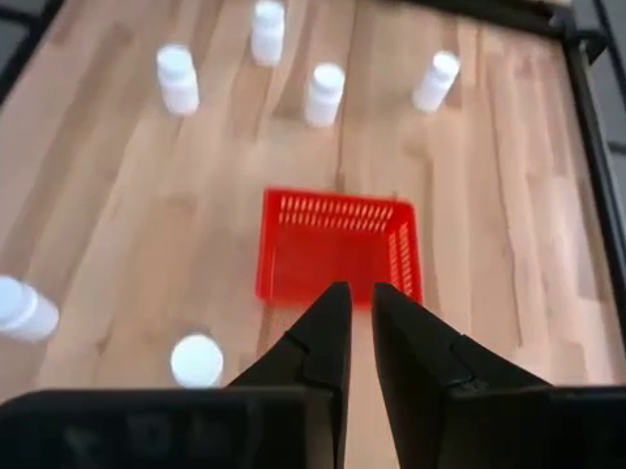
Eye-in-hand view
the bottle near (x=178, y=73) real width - 3.8 cm
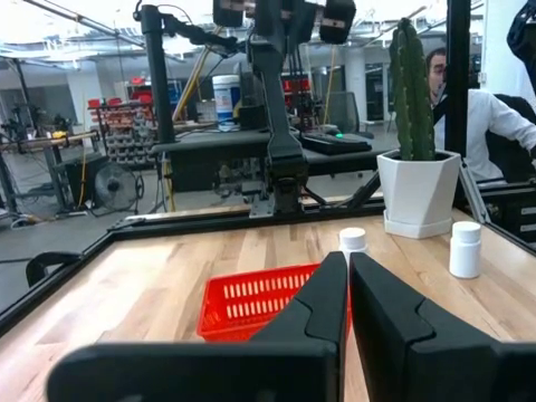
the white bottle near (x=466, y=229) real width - 3.6 cm
